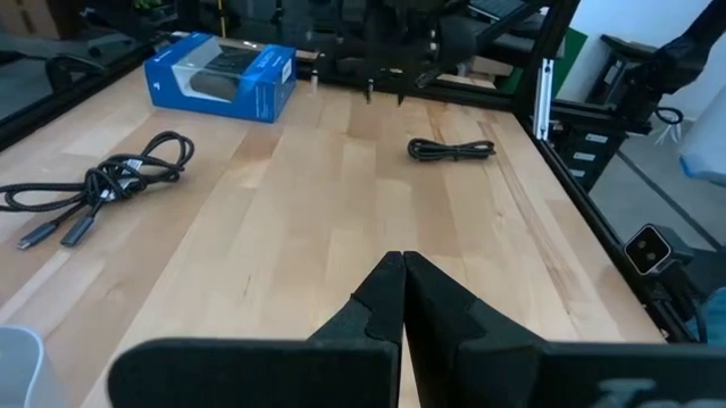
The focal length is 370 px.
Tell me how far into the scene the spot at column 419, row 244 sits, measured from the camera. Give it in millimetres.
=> 398 millimetres
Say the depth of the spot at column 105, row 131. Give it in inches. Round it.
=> 19 inches
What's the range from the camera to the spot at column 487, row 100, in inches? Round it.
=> 29 inches
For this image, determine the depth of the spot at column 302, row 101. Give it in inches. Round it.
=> 25 inches
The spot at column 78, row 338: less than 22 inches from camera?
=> Yep
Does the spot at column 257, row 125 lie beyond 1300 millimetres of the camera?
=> Nope
